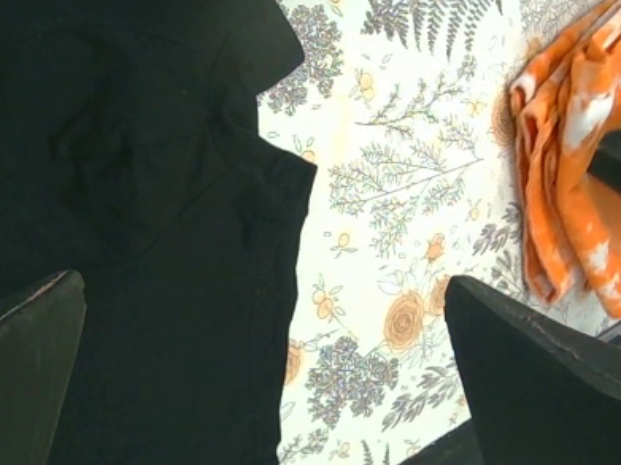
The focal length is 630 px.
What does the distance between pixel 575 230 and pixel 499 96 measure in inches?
4.94

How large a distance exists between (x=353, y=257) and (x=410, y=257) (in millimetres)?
55

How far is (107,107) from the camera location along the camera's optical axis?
246 millimetres

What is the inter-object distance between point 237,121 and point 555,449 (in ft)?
0.741

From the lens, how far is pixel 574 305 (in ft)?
1.951

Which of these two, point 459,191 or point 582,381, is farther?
point 459,191

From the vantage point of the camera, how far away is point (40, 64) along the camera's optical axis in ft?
0.760

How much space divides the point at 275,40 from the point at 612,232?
0.354 meters

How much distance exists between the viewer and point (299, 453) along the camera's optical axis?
1.254ft

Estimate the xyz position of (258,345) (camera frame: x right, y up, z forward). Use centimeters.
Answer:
(-2.9, -6.1, 33.9)

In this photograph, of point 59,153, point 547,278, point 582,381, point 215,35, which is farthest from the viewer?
point 547,278

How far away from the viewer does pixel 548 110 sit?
0.463 m

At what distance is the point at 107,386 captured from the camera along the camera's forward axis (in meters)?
0.282

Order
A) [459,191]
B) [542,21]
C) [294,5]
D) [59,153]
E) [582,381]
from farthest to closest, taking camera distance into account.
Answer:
[542,21]
[459,191]
[294,5]
[59,153]
[582,381]

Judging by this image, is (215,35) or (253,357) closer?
(215,35)

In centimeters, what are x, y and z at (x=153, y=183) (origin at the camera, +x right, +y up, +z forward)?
(-6.6, 2.1, 25.8)

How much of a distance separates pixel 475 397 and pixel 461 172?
32.3cm

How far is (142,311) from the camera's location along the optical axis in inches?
11.21

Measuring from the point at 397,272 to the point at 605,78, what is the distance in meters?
0.215

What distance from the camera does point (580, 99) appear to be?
0.461 metres

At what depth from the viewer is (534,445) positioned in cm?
10.5

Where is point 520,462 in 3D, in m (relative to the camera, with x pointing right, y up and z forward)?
(0.036, -0.040, 0.111)

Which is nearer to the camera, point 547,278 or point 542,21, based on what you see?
point 542,21
